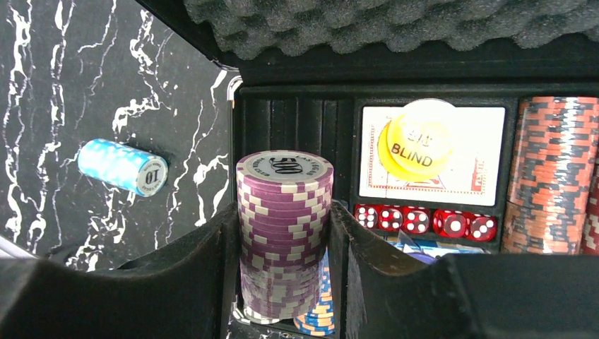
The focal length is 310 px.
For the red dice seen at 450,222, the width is 0.022 m.
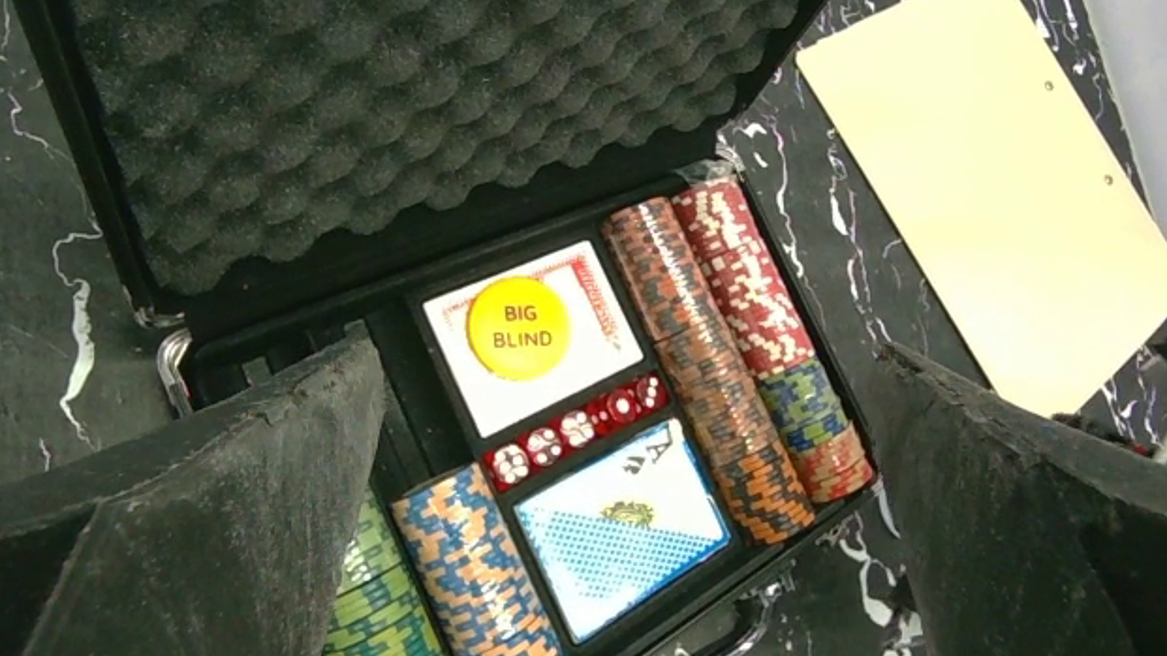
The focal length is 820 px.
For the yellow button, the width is 0.047 m.
